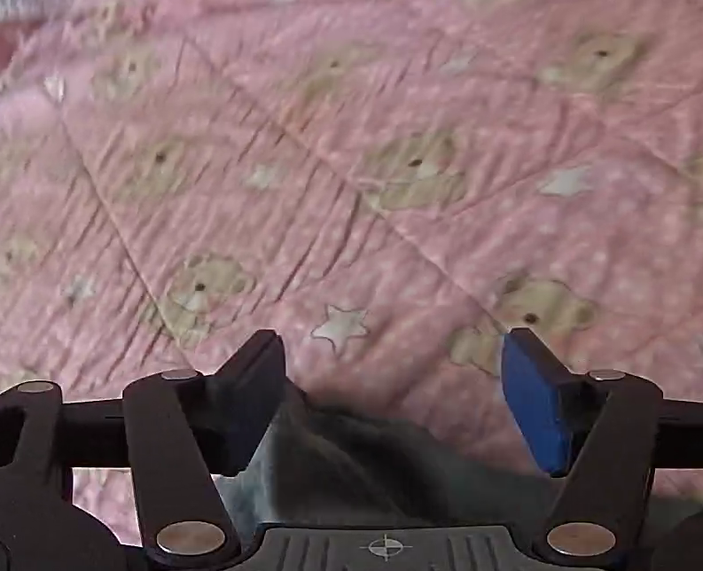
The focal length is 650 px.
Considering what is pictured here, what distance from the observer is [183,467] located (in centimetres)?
7.3

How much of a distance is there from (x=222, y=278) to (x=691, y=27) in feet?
1.078

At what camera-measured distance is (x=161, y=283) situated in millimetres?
373

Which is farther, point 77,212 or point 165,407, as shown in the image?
point 77,212

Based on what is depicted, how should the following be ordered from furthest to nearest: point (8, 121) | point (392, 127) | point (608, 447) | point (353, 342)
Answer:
point (8, 121)
point (392, 127)
point (353, 342)
point (608, 447)

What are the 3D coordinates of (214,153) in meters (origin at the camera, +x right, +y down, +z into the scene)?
(-0.091, -0.085, 0.421)

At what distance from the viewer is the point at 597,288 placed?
29.0cm

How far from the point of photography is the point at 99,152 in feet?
1.515

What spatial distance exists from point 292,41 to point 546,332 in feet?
0.965

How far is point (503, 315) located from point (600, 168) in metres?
0.099

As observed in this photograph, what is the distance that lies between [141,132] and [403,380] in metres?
0.285

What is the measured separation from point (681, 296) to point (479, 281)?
0.097m

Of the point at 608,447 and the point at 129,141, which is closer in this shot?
the point at 608,447

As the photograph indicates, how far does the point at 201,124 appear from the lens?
443 millimetres

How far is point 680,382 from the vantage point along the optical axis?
25.3 centimetres

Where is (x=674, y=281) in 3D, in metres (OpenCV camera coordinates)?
(0.148, 0.001, 0.278)

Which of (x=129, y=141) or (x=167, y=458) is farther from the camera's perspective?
(x=129, y=141)

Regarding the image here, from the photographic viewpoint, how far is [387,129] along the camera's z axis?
15.20 inches

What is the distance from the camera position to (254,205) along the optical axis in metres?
0.384

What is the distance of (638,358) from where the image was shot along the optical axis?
0.871ft

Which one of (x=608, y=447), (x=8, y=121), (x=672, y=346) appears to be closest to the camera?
(x=608, y=447)

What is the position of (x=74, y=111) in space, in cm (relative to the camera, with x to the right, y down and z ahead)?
(-23.4, -13.9, 50.3)

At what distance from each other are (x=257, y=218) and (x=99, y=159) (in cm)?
16.3
